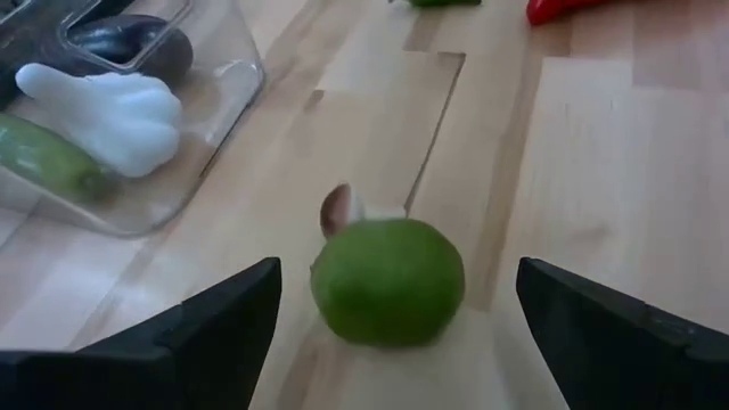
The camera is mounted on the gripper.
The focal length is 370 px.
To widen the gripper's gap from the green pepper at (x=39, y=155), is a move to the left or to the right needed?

Right

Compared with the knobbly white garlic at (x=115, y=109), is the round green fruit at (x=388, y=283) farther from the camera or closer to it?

Closer

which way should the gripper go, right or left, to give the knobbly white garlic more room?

Right

